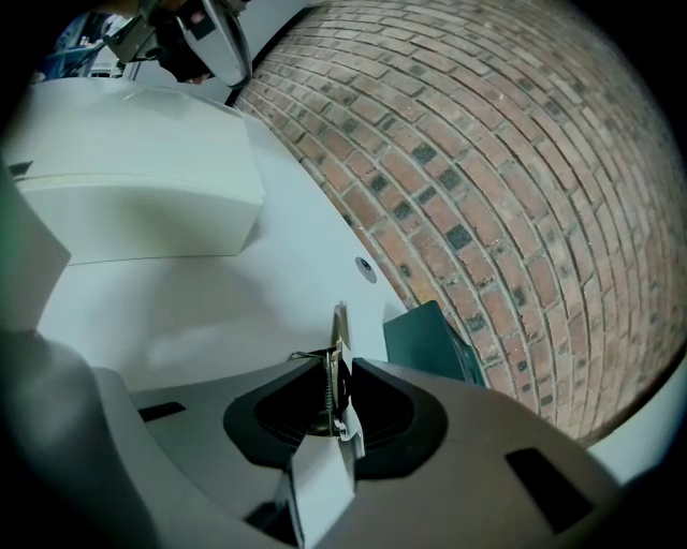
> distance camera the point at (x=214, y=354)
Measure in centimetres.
It's 7.6 centimetres away.
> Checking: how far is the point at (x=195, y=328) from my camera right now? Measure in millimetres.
Depth: 75 millimetres.
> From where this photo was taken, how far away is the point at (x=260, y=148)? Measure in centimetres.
I'd say 29.1 centimetres.
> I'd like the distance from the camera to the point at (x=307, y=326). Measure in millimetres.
It's roughly 137 millimetres from the lens.
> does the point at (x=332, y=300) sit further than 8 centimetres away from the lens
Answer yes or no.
Yes.
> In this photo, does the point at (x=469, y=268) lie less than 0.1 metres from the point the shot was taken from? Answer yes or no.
No.
